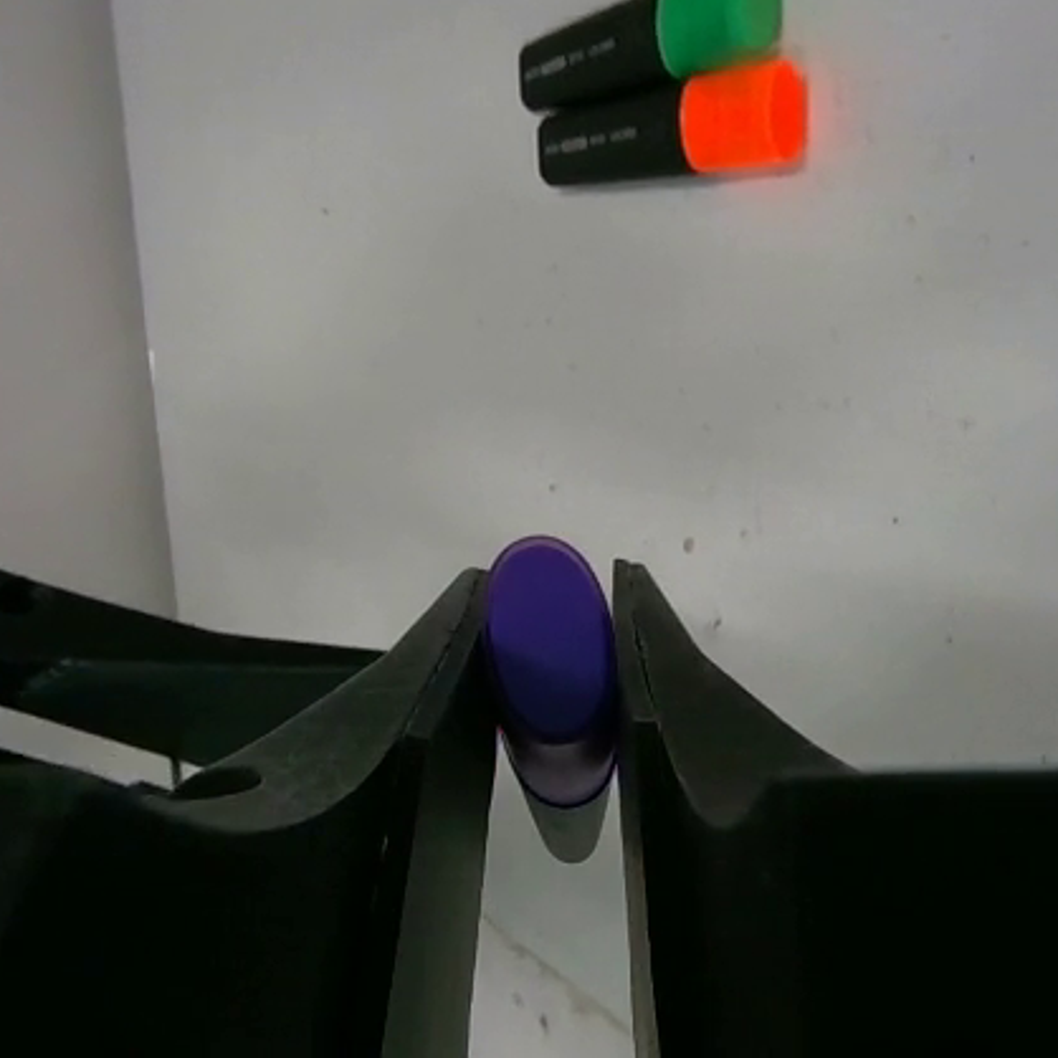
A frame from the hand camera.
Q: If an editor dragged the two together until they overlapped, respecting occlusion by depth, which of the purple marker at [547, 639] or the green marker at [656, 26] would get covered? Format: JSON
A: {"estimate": "the green marker"}
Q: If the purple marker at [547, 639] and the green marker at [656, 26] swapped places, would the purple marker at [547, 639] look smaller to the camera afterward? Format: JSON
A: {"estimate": "yes"}
